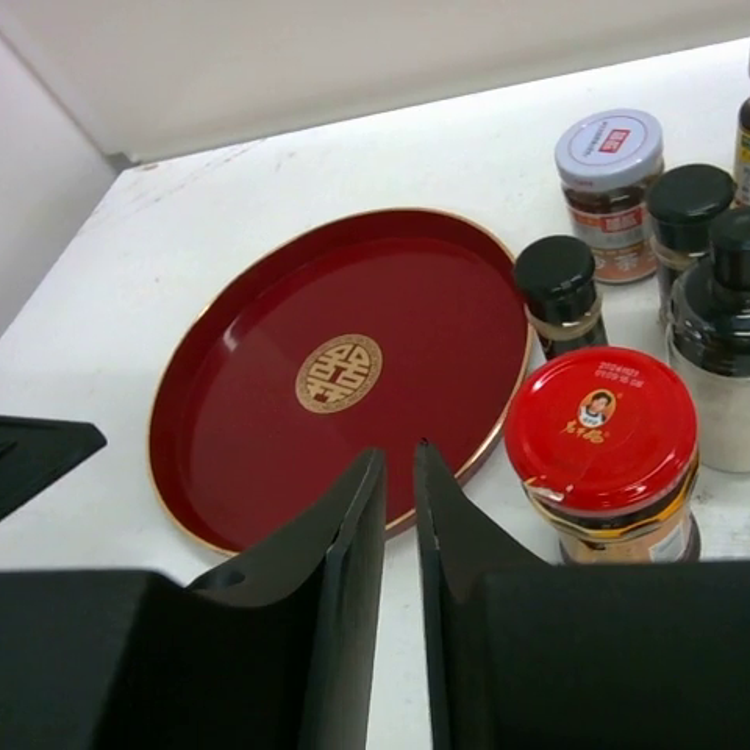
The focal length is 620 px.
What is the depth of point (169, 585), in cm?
3.7
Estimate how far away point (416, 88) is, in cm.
67.3
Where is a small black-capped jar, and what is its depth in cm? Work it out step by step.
Position in the image: (561, 299)
Opposite edges: (524, 304), (595, 285)
Size in the image = sqrt((595 - 524)**2 + (304 - 285)**2) = 73 px
Actual size ~ 3.6 cm
Depth = focal length * actual size / size in the image = 620 * 3.6 / 73 = 30.6 cm
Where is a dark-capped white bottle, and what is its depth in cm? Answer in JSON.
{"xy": [746, 352], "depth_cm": 24.2}
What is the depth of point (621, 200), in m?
0.355
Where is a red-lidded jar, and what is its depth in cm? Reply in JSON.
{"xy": [603, 453], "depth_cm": 20.7}
